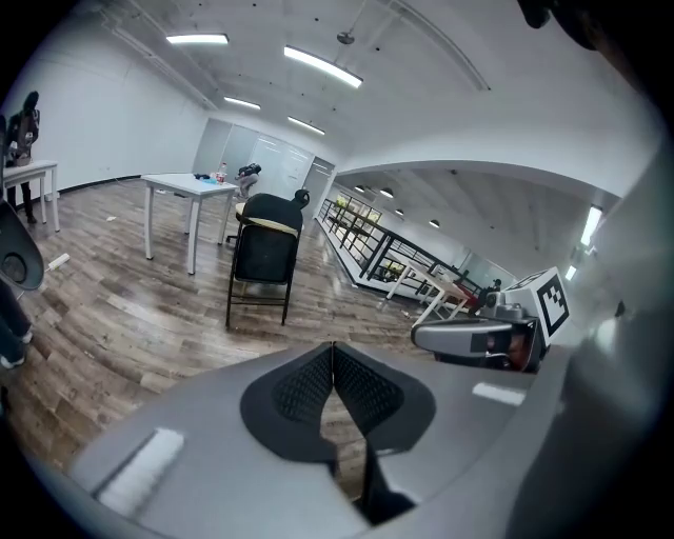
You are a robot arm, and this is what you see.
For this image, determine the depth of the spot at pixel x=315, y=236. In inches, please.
about 159.7 inches
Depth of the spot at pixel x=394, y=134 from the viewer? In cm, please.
about 272.8 centimeters
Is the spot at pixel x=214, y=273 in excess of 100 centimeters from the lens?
yep
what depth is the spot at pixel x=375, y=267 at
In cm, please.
about 259.4 centimeters
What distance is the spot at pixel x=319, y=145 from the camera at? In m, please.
about 4.988 meters
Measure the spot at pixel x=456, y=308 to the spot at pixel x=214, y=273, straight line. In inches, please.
about 144.4 inches
